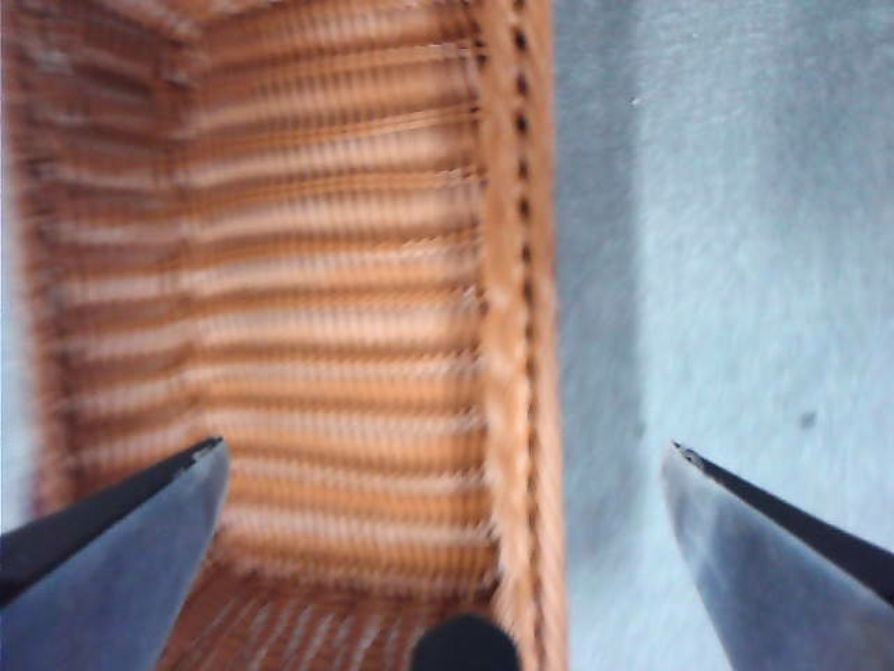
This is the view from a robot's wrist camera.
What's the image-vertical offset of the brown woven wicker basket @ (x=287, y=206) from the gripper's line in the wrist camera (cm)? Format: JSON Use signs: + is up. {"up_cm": 3.0}
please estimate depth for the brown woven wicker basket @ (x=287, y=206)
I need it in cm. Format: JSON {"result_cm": 24.6}
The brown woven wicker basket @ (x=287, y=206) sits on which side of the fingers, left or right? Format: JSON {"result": "left"}
